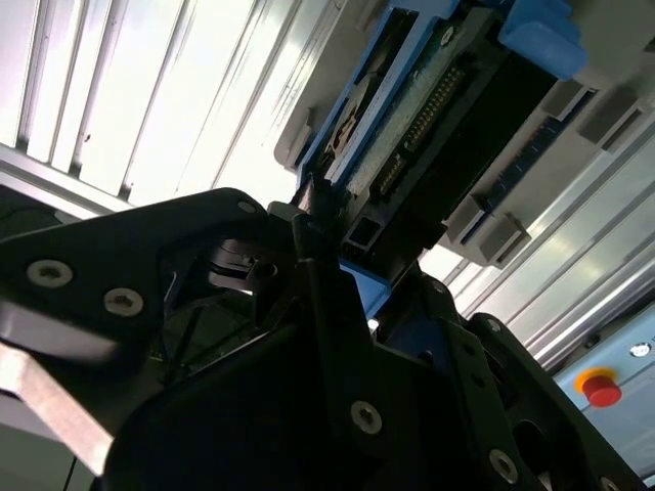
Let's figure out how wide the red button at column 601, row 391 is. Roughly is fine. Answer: Approximately 3 centimeters.
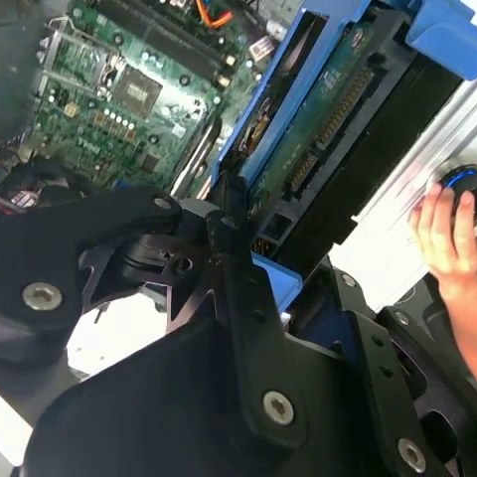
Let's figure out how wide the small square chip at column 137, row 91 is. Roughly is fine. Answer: Approximately 4 centimeters.
